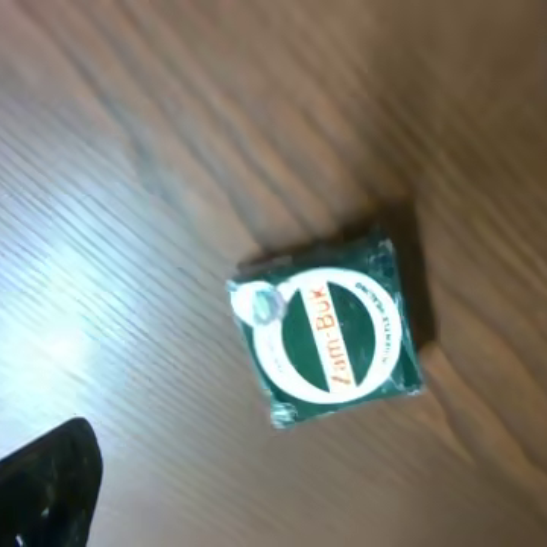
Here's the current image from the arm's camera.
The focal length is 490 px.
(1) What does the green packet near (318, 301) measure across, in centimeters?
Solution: 6.0
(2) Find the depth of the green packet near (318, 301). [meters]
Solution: 0.181
